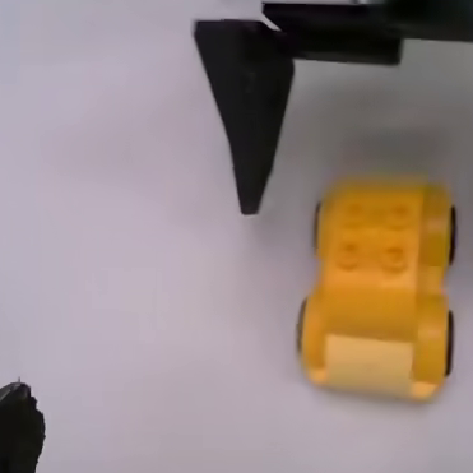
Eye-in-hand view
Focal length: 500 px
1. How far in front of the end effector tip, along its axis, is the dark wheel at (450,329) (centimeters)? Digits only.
8.8
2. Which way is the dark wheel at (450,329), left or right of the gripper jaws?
right
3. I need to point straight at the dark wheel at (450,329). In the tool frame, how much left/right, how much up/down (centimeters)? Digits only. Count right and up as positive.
6.8, -4.7
